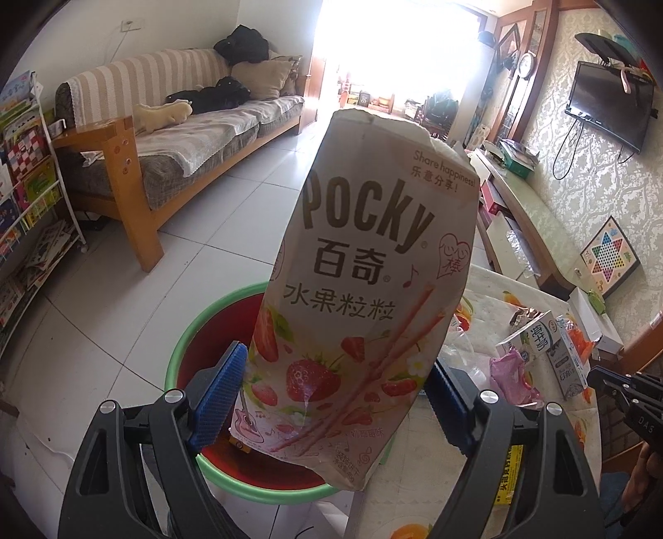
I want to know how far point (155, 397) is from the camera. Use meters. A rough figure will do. 0.54 m
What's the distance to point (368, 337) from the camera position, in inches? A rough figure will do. 3 in
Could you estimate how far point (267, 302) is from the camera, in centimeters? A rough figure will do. 8 cm
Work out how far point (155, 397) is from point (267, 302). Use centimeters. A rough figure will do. 75 cm
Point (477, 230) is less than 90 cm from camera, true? No
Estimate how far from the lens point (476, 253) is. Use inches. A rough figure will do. 52 in
